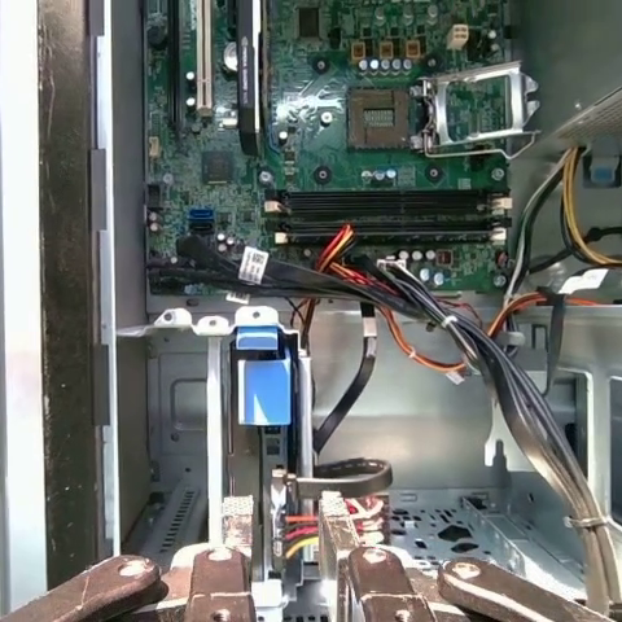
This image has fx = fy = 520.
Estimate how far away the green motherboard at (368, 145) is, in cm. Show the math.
Actual size: about 22.6 cm
Edges: (149, 145), (489, 145)
Size in pixels = 489 - 149 = 340 px
Depth = focal length * actual size / size in pixels = 520 * 22.6 / 340 = 34.6 cm
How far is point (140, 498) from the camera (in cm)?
32.2
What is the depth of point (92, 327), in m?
0.197
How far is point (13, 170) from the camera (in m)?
0.371
